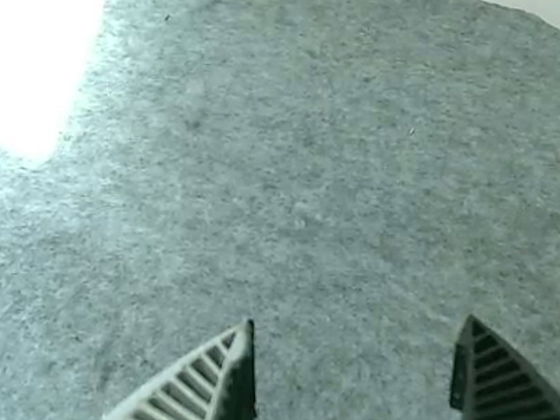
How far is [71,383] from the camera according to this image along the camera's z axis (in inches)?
8.15

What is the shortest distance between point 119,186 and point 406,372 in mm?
132

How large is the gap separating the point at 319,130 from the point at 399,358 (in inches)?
4.28

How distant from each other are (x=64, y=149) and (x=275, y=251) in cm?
9.9

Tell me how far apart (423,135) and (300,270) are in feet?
0.294

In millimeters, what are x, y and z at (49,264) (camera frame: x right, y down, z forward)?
(-83, 20, 233)

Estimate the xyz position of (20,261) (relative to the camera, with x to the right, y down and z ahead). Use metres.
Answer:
(-0.093, 0.019, 0.234)

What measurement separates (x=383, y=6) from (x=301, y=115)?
0.299ft

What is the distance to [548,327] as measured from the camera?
219mm

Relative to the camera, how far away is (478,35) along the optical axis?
0.316 m

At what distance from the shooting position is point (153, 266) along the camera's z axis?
23.3 centimetres

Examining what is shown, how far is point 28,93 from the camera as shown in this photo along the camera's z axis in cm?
28.3

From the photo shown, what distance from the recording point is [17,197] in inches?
9.86

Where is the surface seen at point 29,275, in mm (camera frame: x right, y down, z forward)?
(-89, 23, 230)

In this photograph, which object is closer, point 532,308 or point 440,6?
point 532,308

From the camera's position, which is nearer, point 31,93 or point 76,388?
point 76,388

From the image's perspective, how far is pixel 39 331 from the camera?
0.713 ft

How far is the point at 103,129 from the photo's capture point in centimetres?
27.2

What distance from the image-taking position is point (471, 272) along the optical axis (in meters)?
0.232

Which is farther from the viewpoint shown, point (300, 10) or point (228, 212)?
point (300, 10)

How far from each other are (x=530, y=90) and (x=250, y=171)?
141mm
